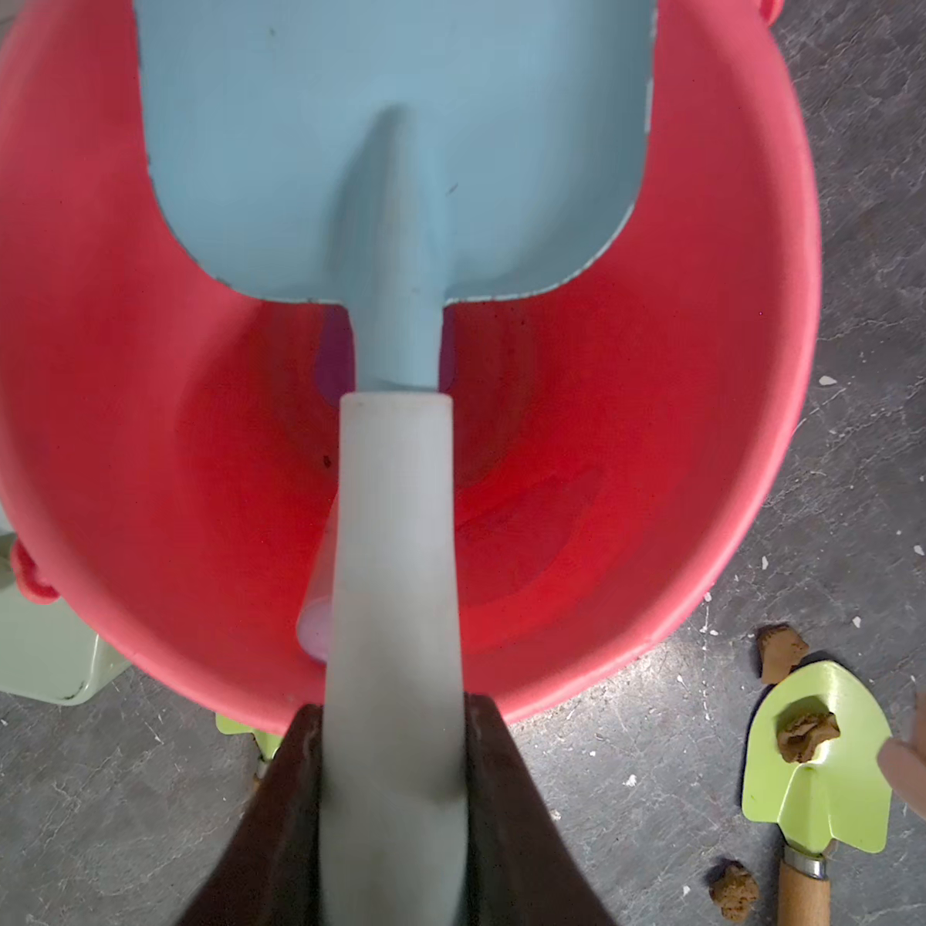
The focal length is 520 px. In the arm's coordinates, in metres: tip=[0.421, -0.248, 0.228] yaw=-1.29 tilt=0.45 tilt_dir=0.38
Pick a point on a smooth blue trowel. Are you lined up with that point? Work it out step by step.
Smooth blue trowel: at (393, 145)
Spot straight below the gripper: (394, 736)
Gap right in the image: about 0.000 m
Gap up in the image: about 0.098 m
Image right, in the arm's axes = (cos(yaw), sin(yaw)) = (cos(-1.29), sin(-1.29)) = (0.277, -0.961)
Image up, in the arm's axes = (-sin(yaw), cos(yaw)) = (0.961, 0.277)
Move = gap right * image right + gap up * image up = 0.000 * (0.277, -0.961) + 0.098 * (0.961, 0.277) = (0.094, 0.027) m
Target = tip + move = (0.421, -0.248) + (0.094, 0.027) = (0.515, -0.221) m
Length of the move = sqrt(0.094^2 + 0.027^2) = 0.098 m
Lined up (within 0.02 m)? 0.098 >= 0.02, so no
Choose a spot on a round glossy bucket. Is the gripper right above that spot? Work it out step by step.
Round glossy bucket: at (72, 361)
Spot straight below the gripper: (394, 736)
Gap right in the image: about -0.093 m
Gap up in the image: about 0.072 m
Image right, in the arm's axes = (cos(yaw), sin(yaw)) = (cos(-1.29), sin(-1.29)) = (0.277, -0.961)
Image up, in the arm's axes = (-sin(yaw), cos(yaw)) = (0.961, 0.277)
Move = gap right * image right + gap up * image up = -0.093 * (0.277, -0.961) + 0.072 * (0.961, 0.277) = (0.043, 0.109) m
Target = tip + move = (0.421, -0.248) + (0.043, 0.109) = (0.464, -0.139) m
Length of the move = sqrt(0.043^2 + 0.109^2) = 0.117 m
Lined up (within 0.02 m)? 0.117 >= 0.02, so no
